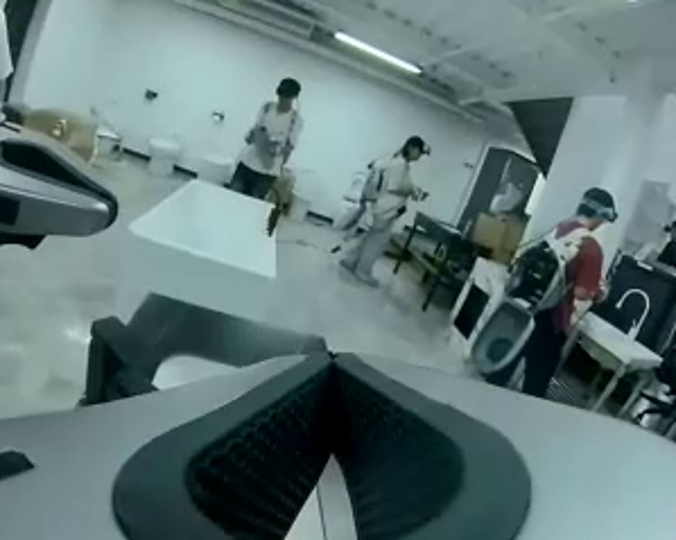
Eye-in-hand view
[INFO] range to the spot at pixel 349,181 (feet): 16.9
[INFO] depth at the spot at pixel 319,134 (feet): 15.7
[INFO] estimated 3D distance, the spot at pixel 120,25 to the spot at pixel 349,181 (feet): 14.2
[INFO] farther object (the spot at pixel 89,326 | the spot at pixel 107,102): spot at pixel 107,102
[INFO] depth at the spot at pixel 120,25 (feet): 12.0
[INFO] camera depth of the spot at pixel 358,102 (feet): 15.3
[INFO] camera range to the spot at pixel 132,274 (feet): 4.9
